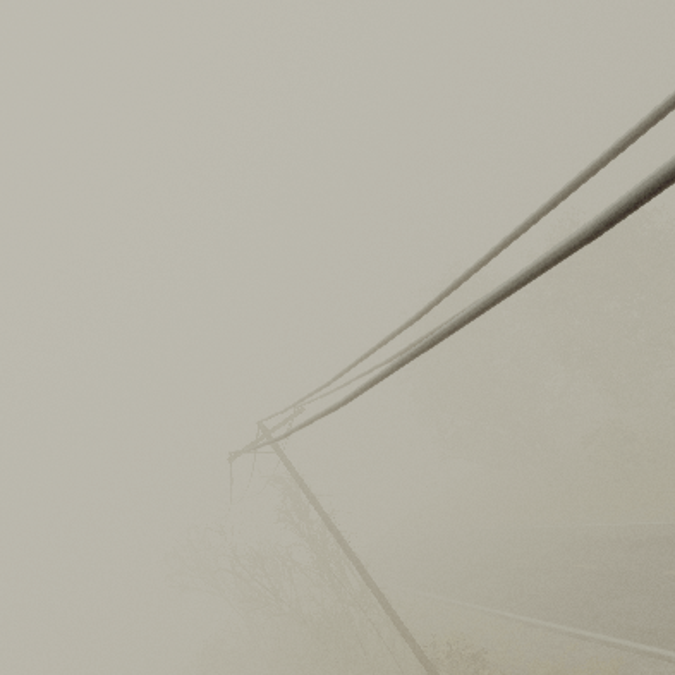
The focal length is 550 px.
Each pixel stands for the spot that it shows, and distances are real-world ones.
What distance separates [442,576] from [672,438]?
646 inches

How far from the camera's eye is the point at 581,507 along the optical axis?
3338 centimetres

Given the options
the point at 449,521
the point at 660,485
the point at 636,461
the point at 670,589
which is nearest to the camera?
the point at 670,589

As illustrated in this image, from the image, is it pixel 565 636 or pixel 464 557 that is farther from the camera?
pixel 464 557

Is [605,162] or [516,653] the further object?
[516,653]

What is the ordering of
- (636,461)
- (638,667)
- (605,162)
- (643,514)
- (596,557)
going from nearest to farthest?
1. (605,162)
2. (638,667)
3. (596,557)
4. (643,514)
5. (636,461)

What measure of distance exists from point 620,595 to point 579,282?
19.4m

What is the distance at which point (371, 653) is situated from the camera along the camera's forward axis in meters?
29.1

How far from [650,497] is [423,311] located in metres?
28.2

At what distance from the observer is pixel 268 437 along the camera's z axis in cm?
1734

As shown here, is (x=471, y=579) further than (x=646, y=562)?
Yes

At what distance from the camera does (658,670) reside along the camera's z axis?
16899 mm

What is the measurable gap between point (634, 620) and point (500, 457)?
2458 centimetres

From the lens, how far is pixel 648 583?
21.2 metres

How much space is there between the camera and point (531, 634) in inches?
894

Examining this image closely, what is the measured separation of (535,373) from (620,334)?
6.95m

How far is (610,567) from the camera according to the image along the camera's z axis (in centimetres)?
2382

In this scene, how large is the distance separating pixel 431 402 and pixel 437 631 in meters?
20.7
